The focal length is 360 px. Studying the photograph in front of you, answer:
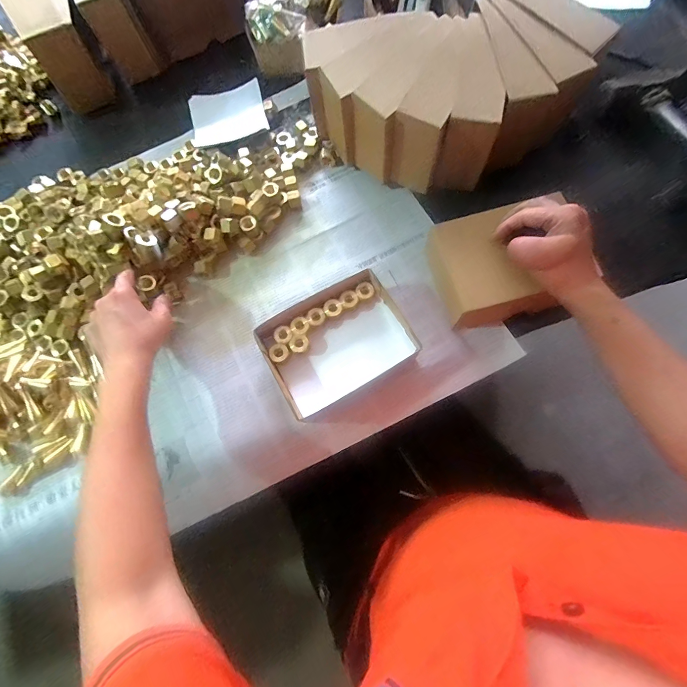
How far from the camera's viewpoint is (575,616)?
196 mm

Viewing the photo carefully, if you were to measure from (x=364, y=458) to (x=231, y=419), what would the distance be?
0.233 m

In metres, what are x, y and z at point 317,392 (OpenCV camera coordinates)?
(-0.031, 0.057, 0.423)

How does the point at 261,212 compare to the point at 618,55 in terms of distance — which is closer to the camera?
the point at 261,212

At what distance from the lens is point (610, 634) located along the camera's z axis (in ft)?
0.558

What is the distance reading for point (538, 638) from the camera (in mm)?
192

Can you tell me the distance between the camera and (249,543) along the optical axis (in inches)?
35.44

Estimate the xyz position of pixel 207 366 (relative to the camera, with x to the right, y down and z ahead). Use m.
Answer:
(-0.170, 0.029, 0.455)

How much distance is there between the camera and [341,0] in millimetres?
552

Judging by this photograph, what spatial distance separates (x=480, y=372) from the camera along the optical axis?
1.423ft

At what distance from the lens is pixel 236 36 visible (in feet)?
2.046

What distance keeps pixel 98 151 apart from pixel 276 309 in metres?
0.452

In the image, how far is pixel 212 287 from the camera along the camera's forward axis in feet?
1.583

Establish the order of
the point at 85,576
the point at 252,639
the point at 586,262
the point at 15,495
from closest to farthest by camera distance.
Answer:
1. the point at 85,576
2. the point at 586,262
3. the point at 15,495
4. the point at 252,639

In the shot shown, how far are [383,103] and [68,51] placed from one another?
0.456m

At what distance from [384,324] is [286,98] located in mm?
417

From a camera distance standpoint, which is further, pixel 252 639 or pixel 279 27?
pixel 252 639

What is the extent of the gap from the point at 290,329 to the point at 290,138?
30.7 centimetres

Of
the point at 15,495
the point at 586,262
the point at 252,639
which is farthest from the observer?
the point at 252,639

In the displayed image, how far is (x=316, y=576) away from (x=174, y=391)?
0.334 m

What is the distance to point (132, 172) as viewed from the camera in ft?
1.757

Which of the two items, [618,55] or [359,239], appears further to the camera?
[618,55]

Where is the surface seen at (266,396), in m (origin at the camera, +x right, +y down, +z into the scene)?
(-0.093, 0.064, 0.440)
